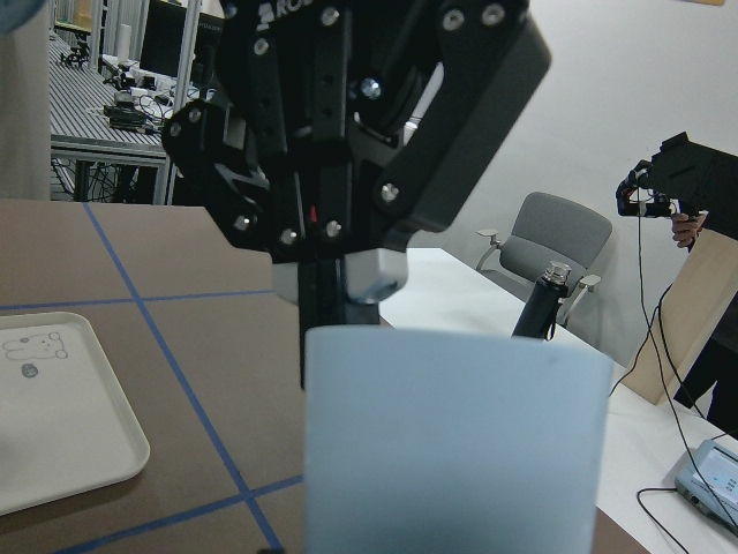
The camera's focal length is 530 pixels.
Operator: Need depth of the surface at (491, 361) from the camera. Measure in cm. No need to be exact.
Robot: 11 centimeters
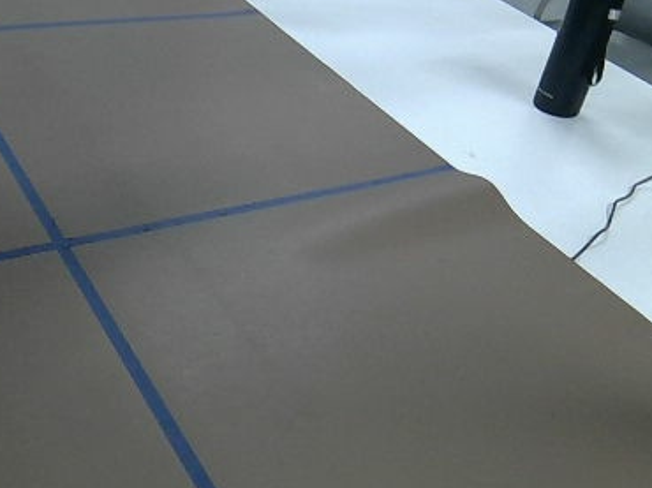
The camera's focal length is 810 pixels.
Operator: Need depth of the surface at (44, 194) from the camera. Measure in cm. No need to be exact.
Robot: 66 centimeters
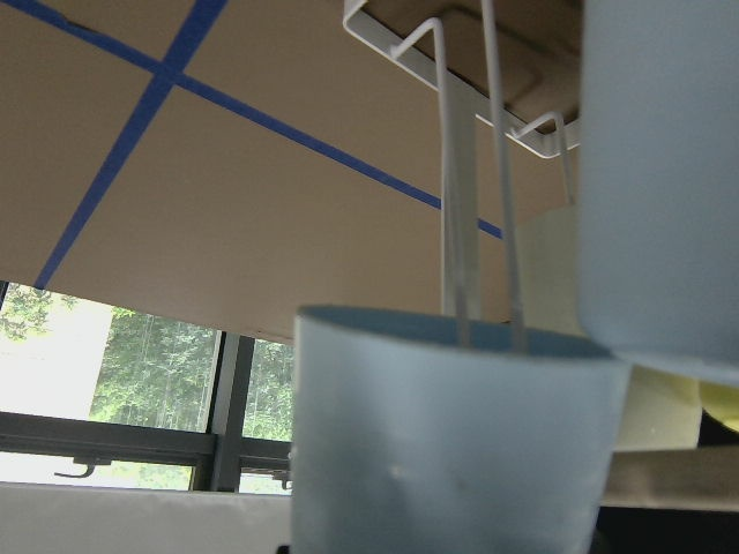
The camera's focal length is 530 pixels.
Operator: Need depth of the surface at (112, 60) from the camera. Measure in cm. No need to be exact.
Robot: 24 centimeters
